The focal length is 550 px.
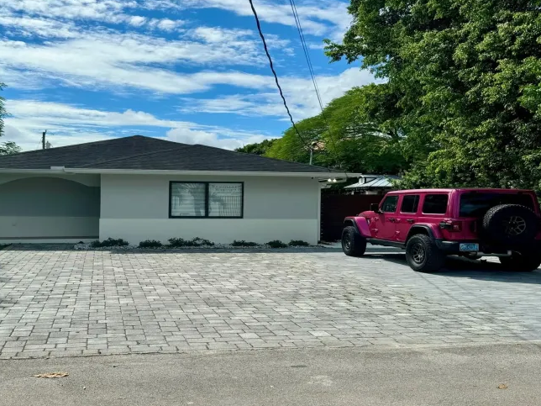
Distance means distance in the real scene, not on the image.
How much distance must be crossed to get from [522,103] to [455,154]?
4301 millimetres

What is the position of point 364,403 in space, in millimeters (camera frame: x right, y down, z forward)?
(727, 1563, 4387)

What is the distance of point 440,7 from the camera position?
66.1ft

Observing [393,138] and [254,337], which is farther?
[393,138]

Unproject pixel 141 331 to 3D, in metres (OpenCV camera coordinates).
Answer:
(-1.52, 1.52, 6.41)

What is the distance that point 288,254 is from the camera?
629 inches

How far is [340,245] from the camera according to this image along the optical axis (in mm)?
19228

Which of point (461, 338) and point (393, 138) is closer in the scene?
point (461, 338)

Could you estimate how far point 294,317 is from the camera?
747cm

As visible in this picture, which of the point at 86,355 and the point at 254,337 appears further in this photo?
the point at 254,337

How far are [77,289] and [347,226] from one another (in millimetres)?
8875

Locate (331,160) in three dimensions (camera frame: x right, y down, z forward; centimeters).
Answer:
(431, -306, 3999)

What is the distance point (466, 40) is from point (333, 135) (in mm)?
21877

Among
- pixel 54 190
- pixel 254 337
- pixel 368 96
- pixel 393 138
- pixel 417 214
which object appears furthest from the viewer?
pixel 393 138

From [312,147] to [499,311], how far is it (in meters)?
33.8

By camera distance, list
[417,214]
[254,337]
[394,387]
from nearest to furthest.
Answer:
[394,387], [254,337], [417,214]

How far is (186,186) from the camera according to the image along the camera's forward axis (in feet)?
57.5

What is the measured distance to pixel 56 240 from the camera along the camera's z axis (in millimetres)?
18154

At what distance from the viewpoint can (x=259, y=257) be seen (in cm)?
1487

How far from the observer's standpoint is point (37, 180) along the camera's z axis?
63.6 feet

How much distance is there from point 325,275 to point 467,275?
117 inches

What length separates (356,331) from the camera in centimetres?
677

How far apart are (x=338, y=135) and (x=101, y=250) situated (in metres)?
26.9
